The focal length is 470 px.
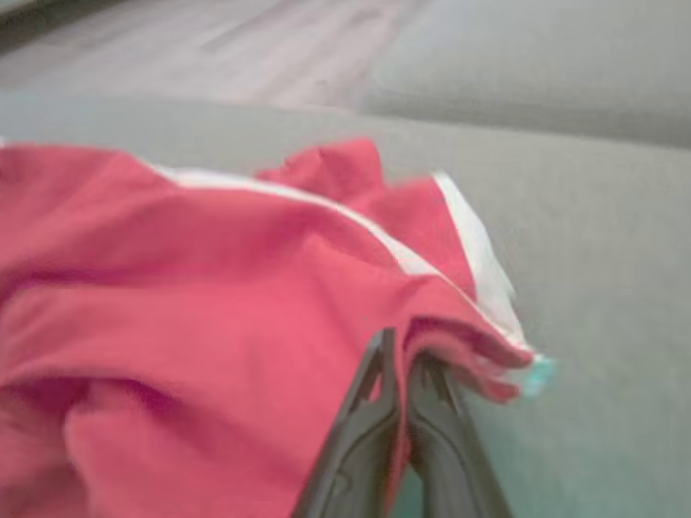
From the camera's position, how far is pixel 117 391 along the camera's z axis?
13.3 cm

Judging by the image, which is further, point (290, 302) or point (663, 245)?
point (663, 245)

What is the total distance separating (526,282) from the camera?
7.82 inches

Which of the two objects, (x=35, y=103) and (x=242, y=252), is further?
(x=35, y=103)

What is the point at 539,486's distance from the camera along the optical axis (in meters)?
0.134

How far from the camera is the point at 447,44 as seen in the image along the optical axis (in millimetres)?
533

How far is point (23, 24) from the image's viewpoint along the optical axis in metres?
2.298

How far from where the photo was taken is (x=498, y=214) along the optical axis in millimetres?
239

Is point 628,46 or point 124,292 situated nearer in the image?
point 124,292

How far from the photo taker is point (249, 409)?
0.121 meters

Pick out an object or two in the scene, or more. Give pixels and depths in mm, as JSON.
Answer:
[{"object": "red cloth", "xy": [171, 324], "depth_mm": 143}]

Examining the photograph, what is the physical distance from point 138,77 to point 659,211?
5.573 feet

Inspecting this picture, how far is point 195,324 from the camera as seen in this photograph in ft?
0.472

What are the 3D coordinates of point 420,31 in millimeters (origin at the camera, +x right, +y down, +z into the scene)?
(92, -276, 585)

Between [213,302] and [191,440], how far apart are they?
0.044 metres

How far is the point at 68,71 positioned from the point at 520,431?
1.987 meters

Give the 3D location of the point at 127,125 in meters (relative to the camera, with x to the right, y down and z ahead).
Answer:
(-0.164, -0.101, 0.383)

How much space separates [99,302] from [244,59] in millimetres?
1662
